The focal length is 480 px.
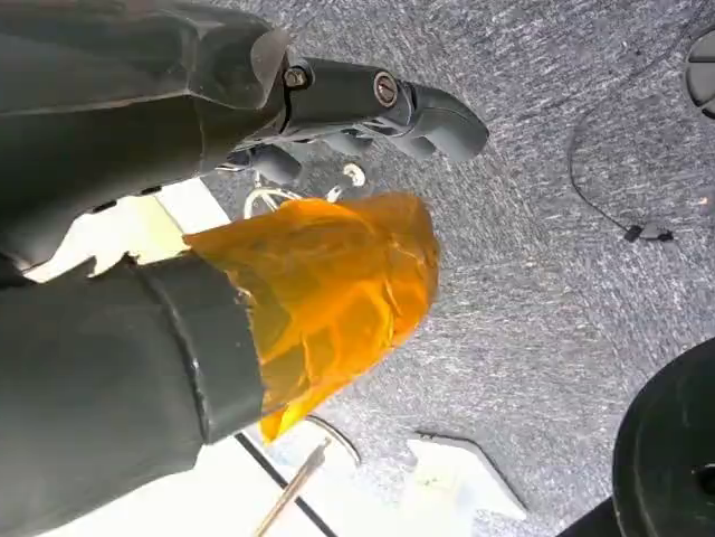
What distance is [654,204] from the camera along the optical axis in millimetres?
543

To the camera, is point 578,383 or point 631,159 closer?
point 631,159

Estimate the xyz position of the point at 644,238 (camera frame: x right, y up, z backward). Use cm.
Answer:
(34.6, 3.6, -57.3)

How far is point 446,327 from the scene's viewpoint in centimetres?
88.6

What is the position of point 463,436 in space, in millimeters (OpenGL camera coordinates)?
(238, -380, -1073)

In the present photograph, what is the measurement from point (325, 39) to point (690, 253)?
0.541 meters

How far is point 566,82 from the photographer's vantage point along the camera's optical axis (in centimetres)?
52.3

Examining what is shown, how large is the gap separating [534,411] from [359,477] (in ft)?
2.975

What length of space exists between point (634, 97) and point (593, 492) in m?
0.768

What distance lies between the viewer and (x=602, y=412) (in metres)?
0.779

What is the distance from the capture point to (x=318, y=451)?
63.15 inches

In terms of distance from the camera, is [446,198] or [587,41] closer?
[587,41]

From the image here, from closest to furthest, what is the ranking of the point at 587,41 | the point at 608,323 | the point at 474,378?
the point at 587,41, the point at 608,323, the point at 474,378

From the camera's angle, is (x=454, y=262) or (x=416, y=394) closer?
(x=454, y=262)

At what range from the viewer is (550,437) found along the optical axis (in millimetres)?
898

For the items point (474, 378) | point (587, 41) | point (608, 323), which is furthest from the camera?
point (474, 378)

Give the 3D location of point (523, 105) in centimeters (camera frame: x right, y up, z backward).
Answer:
(19.7, 19.3, -56.5)

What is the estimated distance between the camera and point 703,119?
0.468m

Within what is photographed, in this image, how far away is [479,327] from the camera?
83.4 cm

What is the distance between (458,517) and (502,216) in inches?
38.18

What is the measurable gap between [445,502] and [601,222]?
0.982 m

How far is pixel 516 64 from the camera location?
543mm

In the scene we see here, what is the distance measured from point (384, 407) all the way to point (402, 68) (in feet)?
2.768
